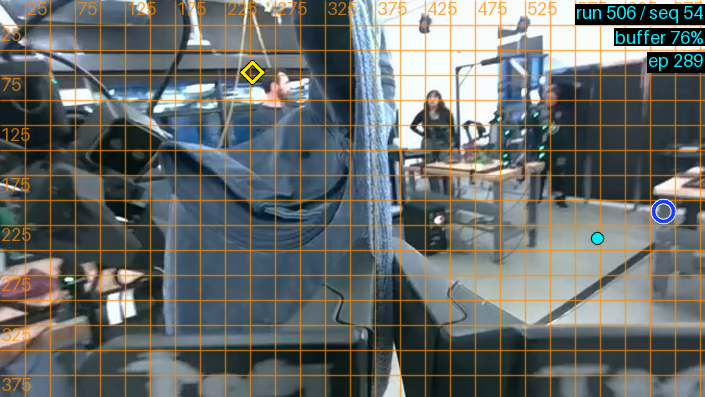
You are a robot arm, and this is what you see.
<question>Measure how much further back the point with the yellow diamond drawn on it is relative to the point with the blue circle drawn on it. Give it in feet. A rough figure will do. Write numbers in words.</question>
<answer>nine feet</answer>
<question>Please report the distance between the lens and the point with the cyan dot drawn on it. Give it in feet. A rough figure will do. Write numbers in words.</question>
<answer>twelve feet</answer>
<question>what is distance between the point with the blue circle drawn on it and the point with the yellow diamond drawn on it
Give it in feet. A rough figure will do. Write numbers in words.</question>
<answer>sixteen feet</answer>
